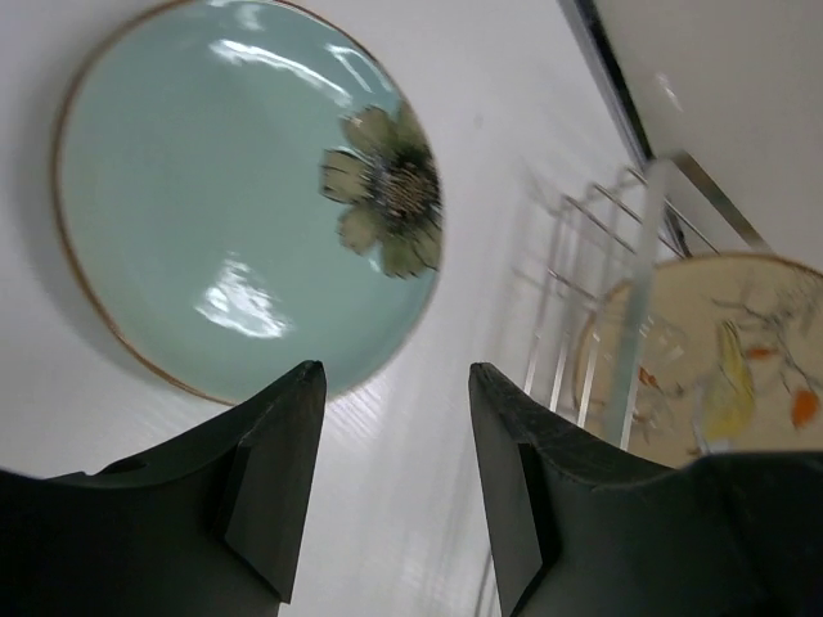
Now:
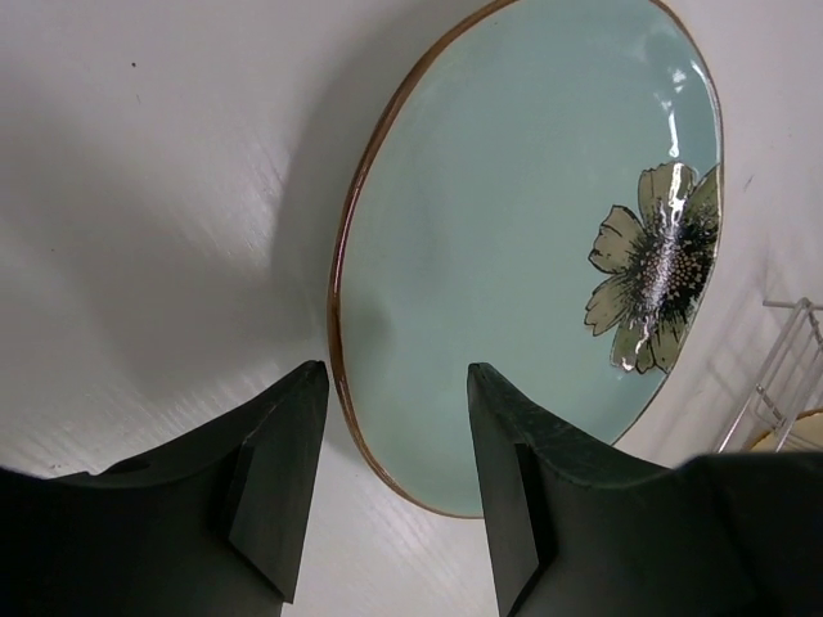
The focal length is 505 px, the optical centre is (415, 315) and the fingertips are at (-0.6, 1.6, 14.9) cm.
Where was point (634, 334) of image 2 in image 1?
[398, 247]
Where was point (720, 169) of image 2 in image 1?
[407, 104]
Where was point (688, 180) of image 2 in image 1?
[384, 119]
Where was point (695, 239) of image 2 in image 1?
[417, 162]
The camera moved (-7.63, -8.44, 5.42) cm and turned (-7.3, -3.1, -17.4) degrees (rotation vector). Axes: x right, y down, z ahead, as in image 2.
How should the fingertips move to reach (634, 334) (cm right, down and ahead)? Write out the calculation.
Match in image 1: (398, 247)
Lens distortion: small
With the camera's turn undone = (398, 247) rotated by (7.3, 3.1, 17.4) degrees = (456, 183)
Shift in x = 456 - 634 = -178 px
Pixels from centre = 456 - 415 = 41 px
Depth = (focal length * move right - pixels from centre * move ahead) / shift = (505 * (-7.63) - 41 * 5.42) / (-178) = (-3853.15 - 222.22) / (-178) = -4075.37 / (-178) = 22.9 cm
Right of the camera = (x - centre x) * depth / focal length = (634 - 415) * 22.9 / 505 = 9.9 cm
Down from the camera = (y - centre y) * depth / focal length = (334 - 315) * 22.9 / 505 = 0.9 cm
Offset = (right, down, depth) - fingertips = (9.9, 0.9, 22.9) - (-0.6, 1.6, 14.9) = (10.5, -0.7, 8.0) cm
Between the fingers? no
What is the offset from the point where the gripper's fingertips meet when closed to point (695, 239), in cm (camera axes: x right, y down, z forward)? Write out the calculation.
Match in image 1: (417, 162)
Lens distortion: small
With the camera's turn undone = (417, 162) rotated by (7.3, 3.1, 17.4) degrees = (503, 101)
Shift in x = 503 - 695 = -192 px
Pixels from centre = 503 - 415 = 88 px
Depth = (focal length * move right - pixels from centre * move ahead) / shift = (505 * (-7.63) - 88 * 5.42) / (-192) = (-3853.15 - 476.96) / (-192) = -4330.11 / (-192) = 22.6 cm
Right of the camera ≈ 12.7 cm
Down from the camera ≈ -3.4 cm
Offset = (right, down, depth) - fingertips = (12.7, -3.4, 22.6) - (-0.6, 1.6, 14.9) = (13.3, -5.0, 7.7) cm
Between the fingers? no
